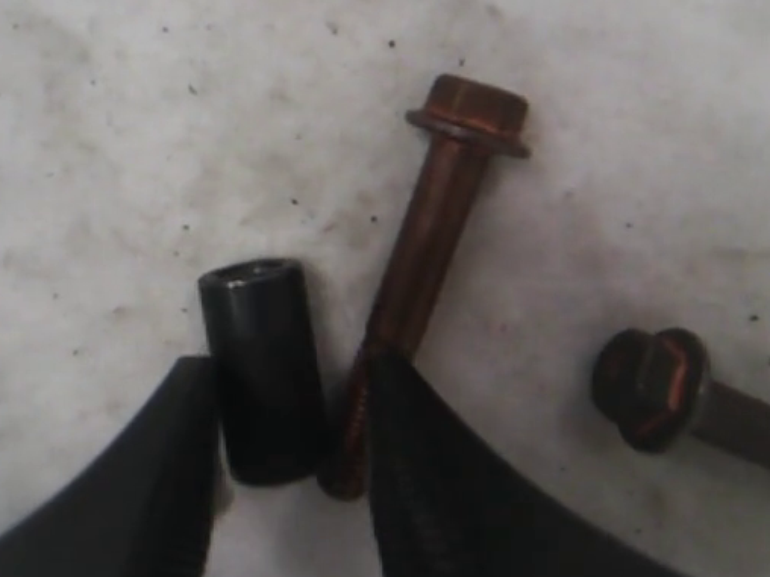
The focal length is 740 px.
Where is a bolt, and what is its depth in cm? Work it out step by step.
Location: (654, 386)
Edge pixels: (683, 435), (696, 335)
Size in pixels = √((696 - 683)² + (435 - 335)²) = 101 px
Actual size ≈ 1.6 cm
Depth = focal length × actual size / size in pixels = 740 × 1.6 / 101 = 11.7 cm
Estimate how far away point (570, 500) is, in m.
0.133
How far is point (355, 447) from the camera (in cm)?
12.5
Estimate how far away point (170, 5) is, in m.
0.131
